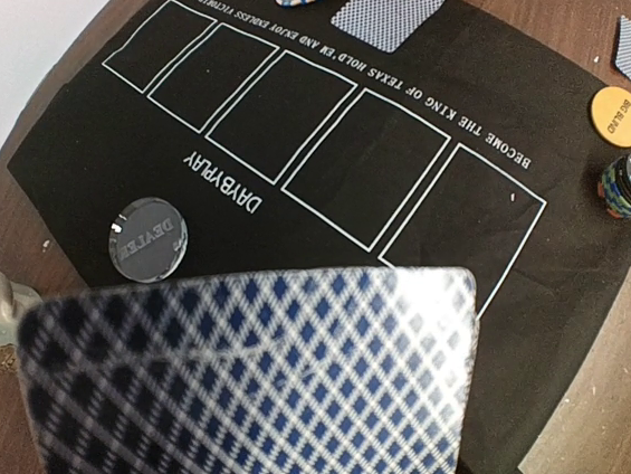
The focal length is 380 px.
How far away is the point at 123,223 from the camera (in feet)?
0.81

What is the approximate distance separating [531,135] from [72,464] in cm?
28.0

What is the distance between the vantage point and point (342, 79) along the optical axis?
259 mm

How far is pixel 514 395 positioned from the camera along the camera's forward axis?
184 millimetres

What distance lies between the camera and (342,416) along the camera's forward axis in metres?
0.05

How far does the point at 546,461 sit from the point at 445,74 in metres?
0.27

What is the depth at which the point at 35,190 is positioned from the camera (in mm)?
277

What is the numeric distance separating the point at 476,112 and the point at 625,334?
18.5 centimetres

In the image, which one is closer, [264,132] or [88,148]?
[264,132]

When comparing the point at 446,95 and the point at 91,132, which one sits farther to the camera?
the point at 91,132

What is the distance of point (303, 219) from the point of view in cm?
23.6

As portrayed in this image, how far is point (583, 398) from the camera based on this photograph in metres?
0.18

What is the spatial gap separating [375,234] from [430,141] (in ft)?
0.24

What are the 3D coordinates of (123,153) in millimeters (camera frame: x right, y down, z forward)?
(-155, -68, 272)

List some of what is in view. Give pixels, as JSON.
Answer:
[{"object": "clear DEALER button", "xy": [150, 237]}]

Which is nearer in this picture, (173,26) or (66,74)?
(173,26)

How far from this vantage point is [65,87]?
300 millimetres

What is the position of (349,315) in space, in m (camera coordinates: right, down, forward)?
(0.004, 0.010, 0.049)
